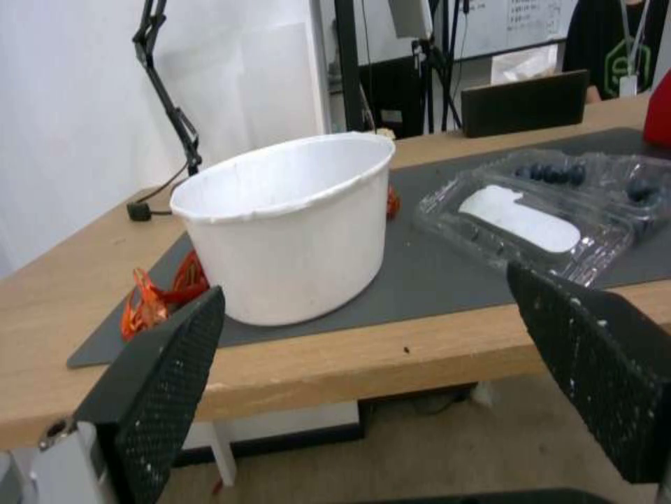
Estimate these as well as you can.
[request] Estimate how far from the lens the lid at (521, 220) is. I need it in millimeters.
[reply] 329 millimeters
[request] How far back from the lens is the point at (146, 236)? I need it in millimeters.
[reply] 589 millimeters
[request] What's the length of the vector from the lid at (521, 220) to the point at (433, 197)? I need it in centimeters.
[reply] 12.4 centimeters
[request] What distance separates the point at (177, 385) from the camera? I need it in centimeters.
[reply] 8.6 centimeters
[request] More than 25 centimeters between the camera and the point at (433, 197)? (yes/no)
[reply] Yes
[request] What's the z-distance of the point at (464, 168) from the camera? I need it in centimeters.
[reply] 57.5 centimeters
